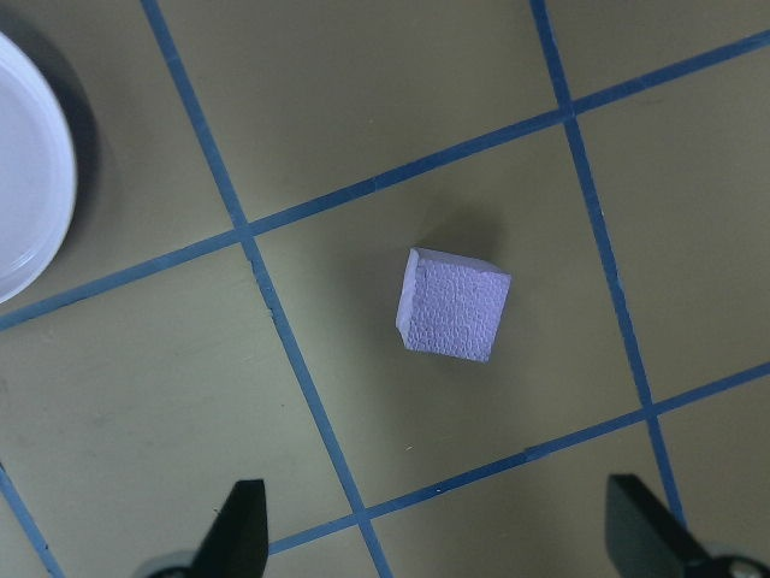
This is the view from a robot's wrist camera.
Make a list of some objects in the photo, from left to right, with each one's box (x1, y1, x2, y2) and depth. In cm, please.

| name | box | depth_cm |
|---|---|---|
| white plate | [0, 34, 77, 302] | 36.9 |
| purple foam cube | [396, 248, 511, 362] | 34.5 |

